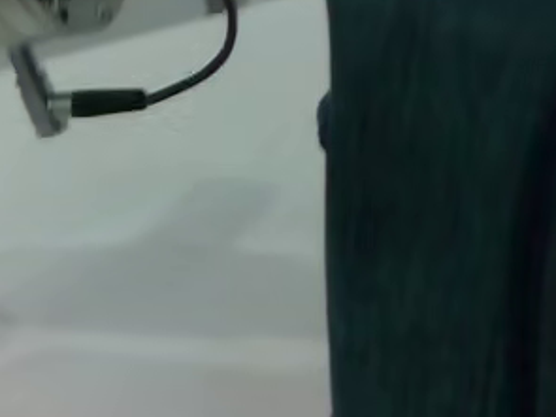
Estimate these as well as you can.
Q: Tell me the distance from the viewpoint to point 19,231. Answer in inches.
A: Depth: 19.8 in.
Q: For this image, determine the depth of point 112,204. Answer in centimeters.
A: The camera is 51.6 cm from point 112,204.
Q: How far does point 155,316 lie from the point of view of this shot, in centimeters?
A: I'd estimate 43.0 cm.
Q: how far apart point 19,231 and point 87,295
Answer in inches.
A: I'd say 2.8 in.
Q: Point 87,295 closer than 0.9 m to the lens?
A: yep
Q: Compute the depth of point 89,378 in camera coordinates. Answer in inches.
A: 15.7 in or so.
